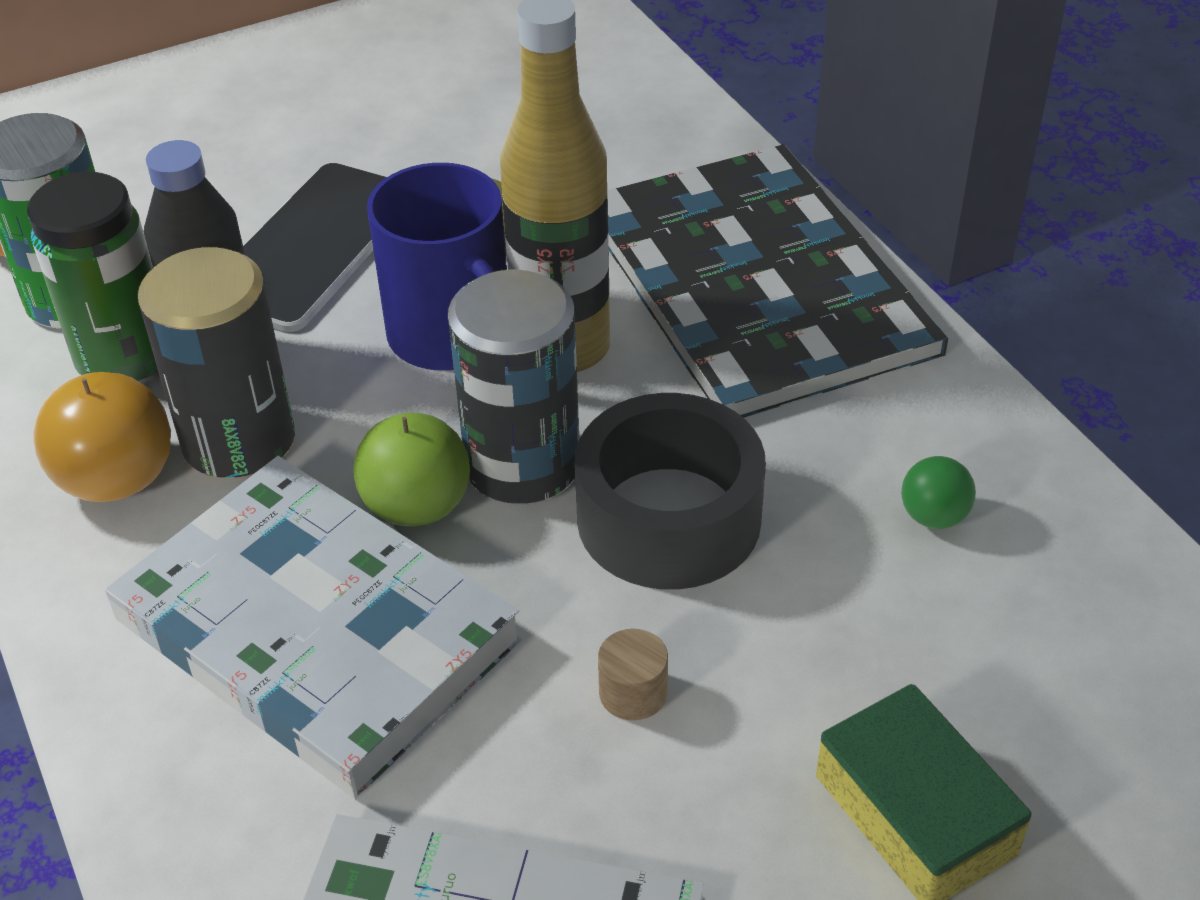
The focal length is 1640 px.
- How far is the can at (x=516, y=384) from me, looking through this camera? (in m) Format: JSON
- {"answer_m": 0.847}
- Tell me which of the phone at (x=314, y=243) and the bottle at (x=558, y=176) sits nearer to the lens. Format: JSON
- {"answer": "bottle"}
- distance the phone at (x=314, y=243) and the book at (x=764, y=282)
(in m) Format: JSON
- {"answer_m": 0.296}
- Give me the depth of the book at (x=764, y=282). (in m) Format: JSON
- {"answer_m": 1.027}
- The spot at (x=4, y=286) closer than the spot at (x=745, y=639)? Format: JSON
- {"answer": false}
